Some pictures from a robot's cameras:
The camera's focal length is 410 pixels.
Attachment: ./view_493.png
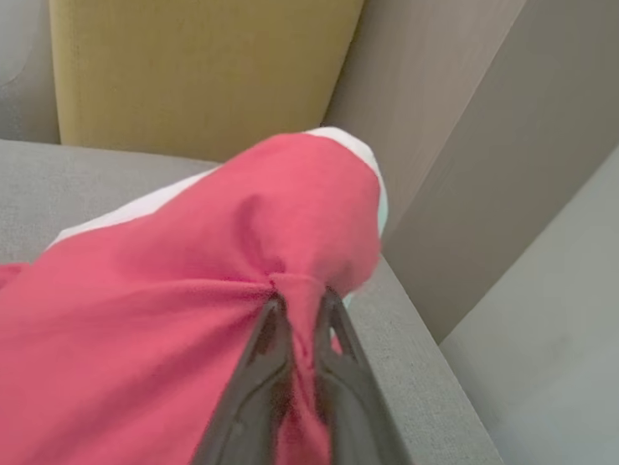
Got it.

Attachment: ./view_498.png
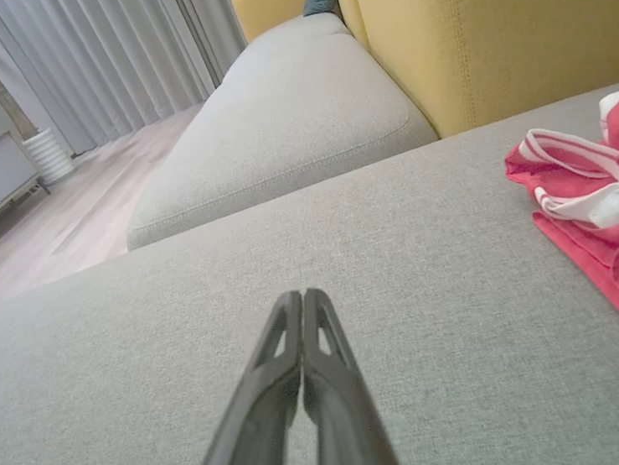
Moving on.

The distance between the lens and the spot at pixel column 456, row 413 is 19 cm.
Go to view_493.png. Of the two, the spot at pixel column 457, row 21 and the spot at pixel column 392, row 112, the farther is the spot at pixel column 392, row 112.
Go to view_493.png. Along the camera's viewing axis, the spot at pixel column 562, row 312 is 52 cm out.
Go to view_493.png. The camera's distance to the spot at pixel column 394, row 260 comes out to 48 cm.
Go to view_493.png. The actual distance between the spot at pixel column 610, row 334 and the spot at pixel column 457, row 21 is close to 38 cm.
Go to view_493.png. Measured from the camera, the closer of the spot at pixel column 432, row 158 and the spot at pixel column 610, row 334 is the spot at pixel column 432, row 158.
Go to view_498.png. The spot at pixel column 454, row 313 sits 23 cm from the camera.
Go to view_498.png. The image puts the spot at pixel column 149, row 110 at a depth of 386 cm.
